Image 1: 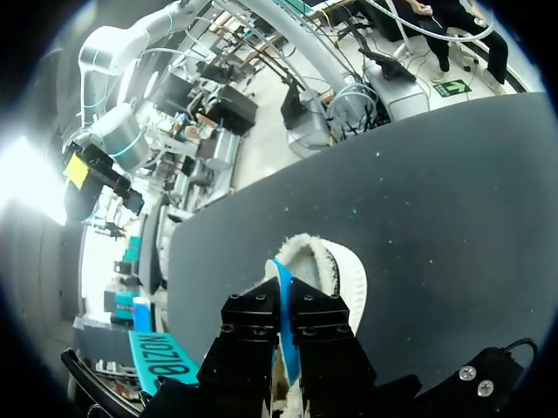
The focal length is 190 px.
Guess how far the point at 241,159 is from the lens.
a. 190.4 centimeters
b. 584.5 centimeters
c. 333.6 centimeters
a
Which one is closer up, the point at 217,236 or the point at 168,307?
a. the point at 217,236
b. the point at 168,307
a
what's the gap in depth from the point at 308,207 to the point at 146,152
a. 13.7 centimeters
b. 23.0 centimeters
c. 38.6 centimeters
a
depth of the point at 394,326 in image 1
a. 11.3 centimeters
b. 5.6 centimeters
a
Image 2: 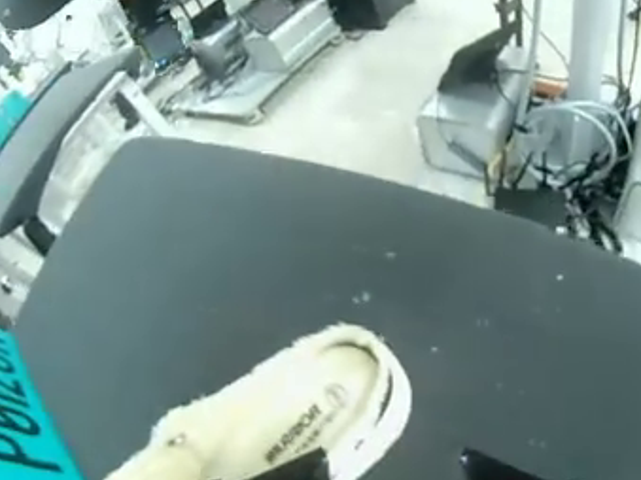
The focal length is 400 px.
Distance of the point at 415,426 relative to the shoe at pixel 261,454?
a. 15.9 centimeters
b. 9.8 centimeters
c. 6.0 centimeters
b
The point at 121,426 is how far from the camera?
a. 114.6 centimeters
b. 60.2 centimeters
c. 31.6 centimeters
c
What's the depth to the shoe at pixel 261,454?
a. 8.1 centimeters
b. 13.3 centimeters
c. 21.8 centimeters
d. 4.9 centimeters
c
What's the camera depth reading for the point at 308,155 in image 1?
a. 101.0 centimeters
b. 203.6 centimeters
a
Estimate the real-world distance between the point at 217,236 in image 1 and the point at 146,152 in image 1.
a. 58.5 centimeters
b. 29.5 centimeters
b
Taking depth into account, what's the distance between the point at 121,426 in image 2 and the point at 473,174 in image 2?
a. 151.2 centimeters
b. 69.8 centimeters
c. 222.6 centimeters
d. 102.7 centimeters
d
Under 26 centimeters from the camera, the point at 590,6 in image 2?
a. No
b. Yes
a
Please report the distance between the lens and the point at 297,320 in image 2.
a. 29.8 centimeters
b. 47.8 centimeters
a
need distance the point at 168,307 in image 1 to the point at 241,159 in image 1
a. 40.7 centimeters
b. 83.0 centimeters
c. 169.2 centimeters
c
